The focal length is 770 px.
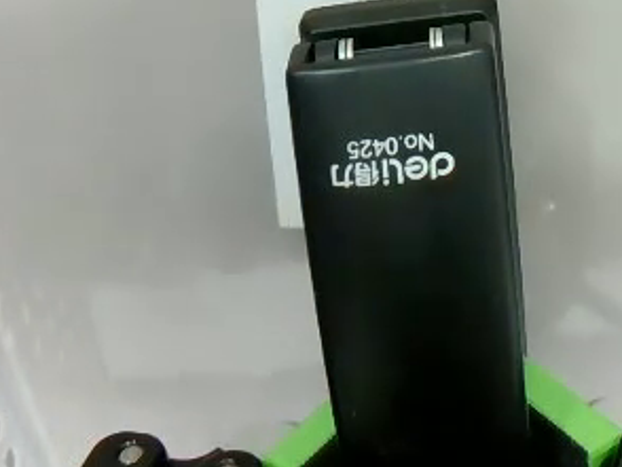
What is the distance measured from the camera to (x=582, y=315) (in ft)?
0.569

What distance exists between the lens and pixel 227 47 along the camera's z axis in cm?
14.6

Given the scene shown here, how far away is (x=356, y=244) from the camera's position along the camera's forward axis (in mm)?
105

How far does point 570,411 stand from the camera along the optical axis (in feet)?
0.387

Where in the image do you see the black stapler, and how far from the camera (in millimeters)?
[411,339], 109 millimeters

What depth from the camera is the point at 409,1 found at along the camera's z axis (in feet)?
0.362

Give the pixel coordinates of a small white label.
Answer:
[278, 108]

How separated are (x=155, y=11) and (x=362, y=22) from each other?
53mm

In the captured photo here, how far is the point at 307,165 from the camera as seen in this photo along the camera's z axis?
103 millimetres

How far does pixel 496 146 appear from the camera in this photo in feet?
0.326

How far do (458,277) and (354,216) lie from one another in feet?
0.055

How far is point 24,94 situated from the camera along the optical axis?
15.1 cm

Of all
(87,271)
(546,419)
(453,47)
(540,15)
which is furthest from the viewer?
(87,271)

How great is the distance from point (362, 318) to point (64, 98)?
0.082 meters

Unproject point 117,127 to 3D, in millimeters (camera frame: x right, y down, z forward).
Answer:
(-40, -21, 155)

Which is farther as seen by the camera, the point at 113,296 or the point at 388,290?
the point at 113,296

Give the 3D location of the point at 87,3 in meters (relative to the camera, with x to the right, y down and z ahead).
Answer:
(-0.045, -0.044, 0.142)

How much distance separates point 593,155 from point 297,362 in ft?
0.273

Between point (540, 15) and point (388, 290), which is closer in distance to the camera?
point (388, 290)
